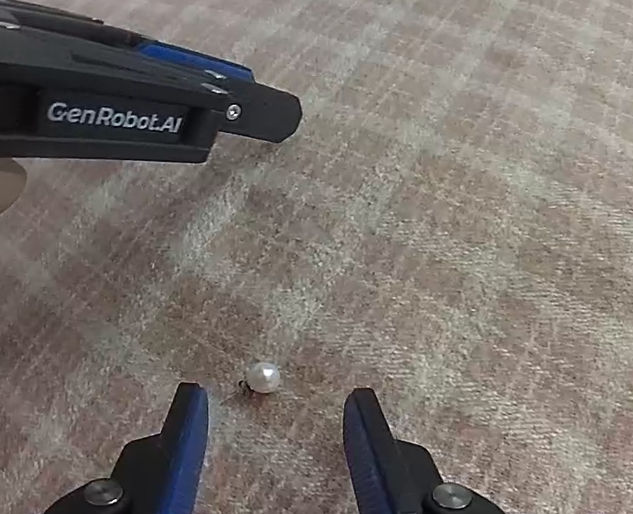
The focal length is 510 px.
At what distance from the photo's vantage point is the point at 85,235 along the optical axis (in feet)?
0.582

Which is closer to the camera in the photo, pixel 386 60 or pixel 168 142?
pixel 168 142

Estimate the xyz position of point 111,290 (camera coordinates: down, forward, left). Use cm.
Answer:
(1.1, 16.4, 7.0)

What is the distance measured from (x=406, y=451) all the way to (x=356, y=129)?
5.05 inches

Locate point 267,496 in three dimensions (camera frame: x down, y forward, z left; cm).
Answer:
(6.3, 12.4, 1.2)

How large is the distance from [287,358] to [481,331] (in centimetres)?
5.7

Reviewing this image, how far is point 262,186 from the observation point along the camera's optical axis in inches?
7.02

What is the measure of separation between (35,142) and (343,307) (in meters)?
0.098

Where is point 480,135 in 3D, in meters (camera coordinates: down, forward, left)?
(-0.045, 0.179, -0.062)

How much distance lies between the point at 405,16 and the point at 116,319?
18.9 cm

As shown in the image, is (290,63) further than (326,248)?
Yes

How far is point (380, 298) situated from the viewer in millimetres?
150

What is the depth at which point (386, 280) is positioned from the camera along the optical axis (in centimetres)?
15.3

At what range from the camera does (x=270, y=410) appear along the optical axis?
0.448 ft

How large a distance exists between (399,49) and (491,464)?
17.3 cm

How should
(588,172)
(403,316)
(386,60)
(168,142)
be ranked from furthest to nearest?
(386,60), (588,172), (403,316), (168,142)

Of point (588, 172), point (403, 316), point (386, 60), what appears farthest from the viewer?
point (386, 60)

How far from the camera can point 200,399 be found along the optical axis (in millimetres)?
109

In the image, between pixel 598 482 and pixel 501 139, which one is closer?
pixel 598 482

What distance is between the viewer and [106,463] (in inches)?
5.21

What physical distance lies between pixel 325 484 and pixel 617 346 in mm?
95

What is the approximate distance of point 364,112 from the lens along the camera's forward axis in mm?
192

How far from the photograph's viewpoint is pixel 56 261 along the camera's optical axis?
17.3 cm
